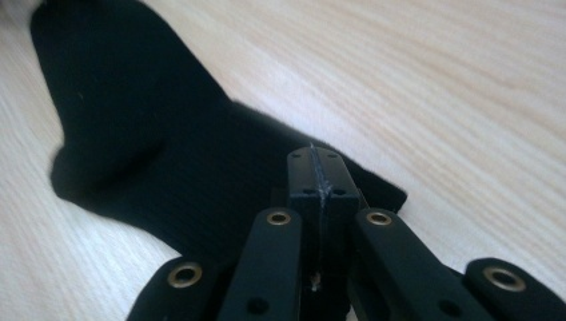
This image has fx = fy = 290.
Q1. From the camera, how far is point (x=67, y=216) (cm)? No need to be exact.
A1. Looks like 13 cm.

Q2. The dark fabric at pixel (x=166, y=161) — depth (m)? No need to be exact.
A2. About 0.13 m.

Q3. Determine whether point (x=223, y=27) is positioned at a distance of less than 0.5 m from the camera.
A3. yes

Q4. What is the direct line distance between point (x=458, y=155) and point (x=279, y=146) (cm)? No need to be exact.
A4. I'd say 9 cm.

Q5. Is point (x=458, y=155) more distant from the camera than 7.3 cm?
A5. yes

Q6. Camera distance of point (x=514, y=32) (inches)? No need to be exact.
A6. That's 7 in.

